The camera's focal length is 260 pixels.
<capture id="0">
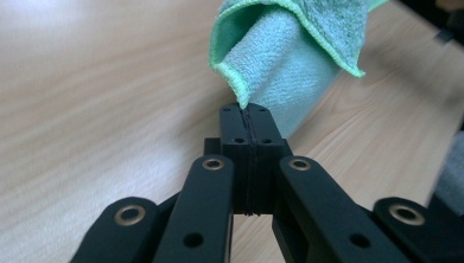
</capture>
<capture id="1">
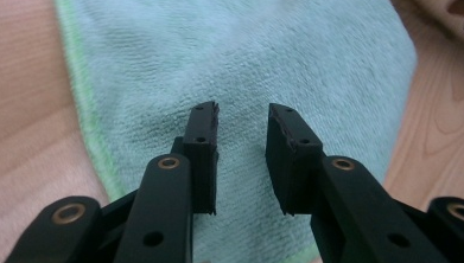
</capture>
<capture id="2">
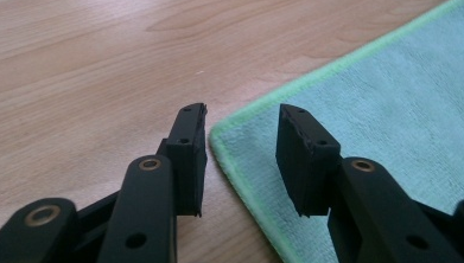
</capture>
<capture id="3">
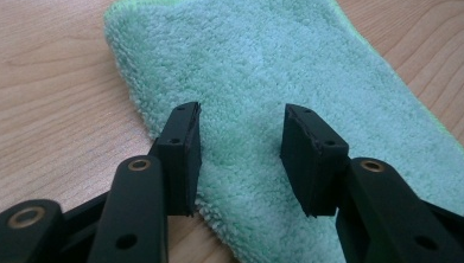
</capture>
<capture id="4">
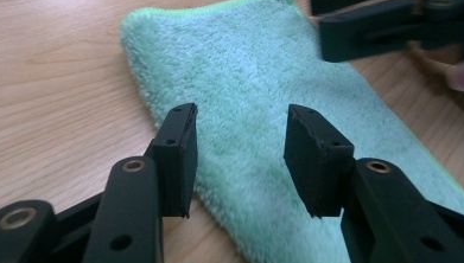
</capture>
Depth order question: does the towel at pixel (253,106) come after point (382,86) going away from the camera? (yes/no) No.
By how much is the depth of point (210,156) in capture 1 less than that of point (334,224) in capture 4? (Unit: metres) 0.024 metres.
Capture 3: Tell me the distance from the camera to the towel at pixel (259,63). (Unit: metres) About 0.118 metres.
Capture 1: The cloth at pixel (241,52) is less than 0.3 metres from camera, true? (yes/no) Yes.
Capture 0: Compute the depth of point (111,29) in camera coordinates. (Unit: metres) About 0.200 metres.
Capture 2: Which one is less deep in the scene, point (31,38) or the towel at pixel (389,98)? Point (31,38).
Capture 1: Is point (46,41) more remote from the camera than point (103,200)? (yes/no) Yes.
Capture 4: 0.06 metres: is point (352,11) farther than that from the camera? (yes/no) Yes.
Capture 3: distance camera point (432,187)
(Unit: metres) About 0.112 metres.
